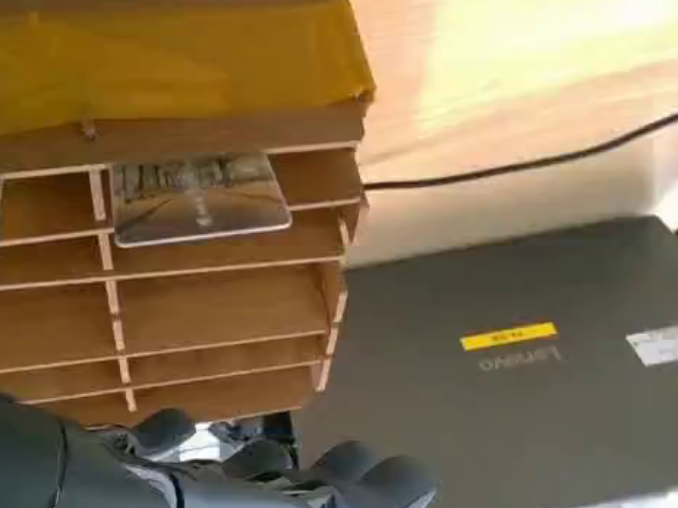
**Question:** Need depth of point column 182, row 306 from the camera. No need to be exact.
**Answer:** around 29cm

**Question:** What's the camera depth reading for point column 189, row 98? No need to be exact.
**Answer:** around 22cm

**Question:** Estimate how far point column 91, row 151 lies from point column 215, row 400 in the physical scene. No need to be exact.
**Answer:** around 16cm

